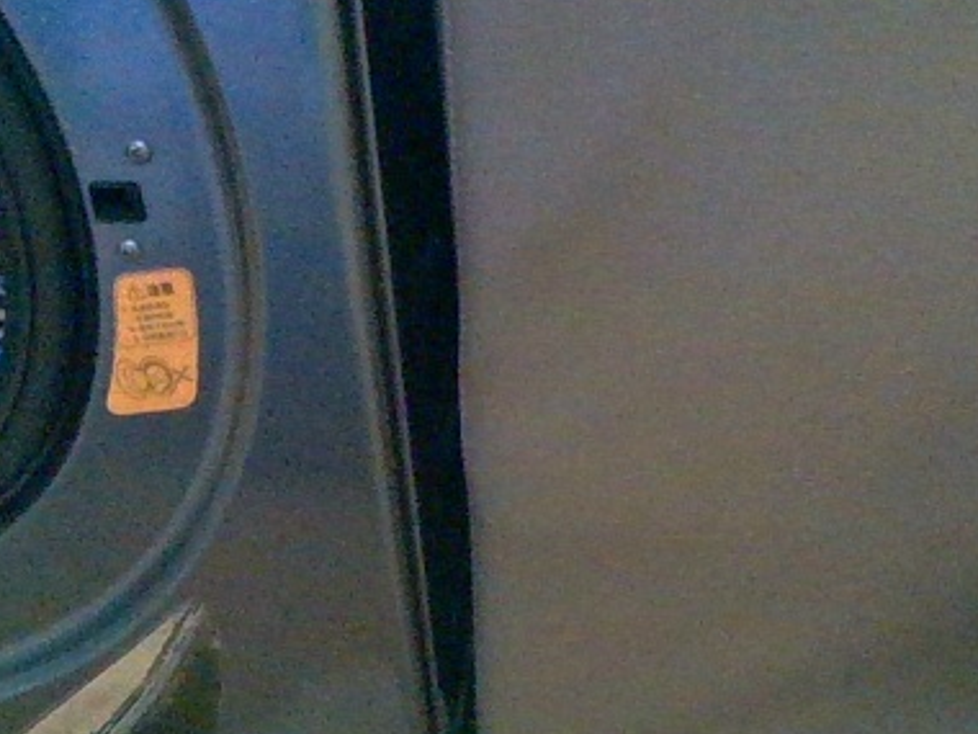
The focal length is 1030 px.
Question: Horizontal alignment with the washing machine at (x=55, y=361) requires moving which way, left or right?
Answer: Left, that's it.

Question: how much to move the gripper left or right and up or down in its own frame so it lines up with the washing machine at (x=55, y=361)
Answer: It's 20.3 centimetres to the left and 13.0 centimetres down in the gripper's frame.

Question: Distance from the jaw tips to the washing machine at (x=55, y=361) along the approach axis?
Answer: I'd say 28.7 centimetres.

